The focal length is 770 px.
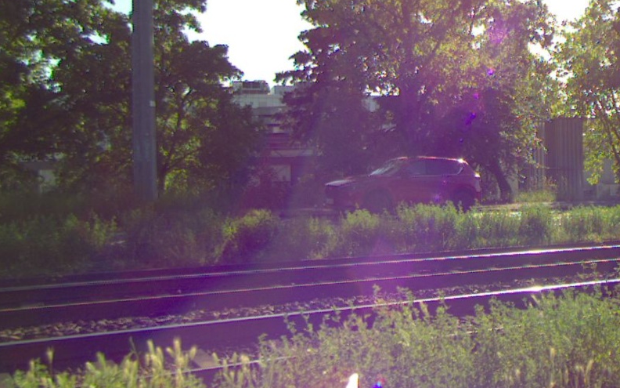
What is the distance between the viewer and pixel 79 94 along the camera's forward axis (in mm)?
24164

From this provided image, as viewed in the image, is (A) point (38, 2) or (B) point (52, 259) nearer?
(B) point (52, 259)

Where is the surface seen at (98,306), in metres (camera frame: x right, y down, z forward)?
(-2.25, 1.17, 9.10)

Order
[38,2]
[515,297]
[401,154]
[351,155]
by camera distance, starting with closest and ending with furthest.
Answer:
1. [515,297]
2. [38,2]
3. [351,155]
4. [401,154]

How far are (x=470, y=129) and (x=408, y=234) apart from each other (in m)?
19.4

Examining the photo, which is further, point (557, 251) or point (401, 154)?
point (401, 154)

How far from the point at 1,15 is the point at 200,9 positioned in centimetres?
656

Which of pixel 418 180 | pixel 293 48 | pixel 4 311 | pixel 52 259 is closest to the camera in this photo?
pixel 4 311

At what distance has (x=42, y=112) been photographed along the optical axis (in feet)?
80.9

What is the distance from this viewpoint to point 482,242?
497 inches

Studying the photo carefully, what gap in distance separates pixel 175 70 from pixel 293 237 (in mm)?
14944

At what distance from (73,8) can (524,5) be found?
26.2 meters

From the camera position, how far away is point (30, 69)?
2338 centimetres

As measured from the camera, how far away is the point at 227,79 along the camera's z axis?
29.0 m

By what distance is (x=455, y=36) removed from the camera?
84.3 feet

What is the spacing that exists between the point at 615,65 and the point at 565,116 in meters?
10.2

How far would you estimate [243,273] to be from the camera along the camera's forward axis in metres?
10.8

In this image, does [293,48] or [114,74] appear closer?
[114,74]

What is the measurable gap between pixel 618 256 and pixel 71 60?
15.3m

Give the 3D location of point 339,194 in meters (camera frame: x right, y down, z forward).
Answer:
(0.82, -0.01, 20.21)

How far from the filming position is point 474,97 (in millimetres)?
30573

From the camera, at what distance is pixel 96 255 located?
1071 cm

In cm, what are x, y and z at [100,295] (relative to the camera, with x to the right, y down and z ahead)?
(-229, 109, 935)
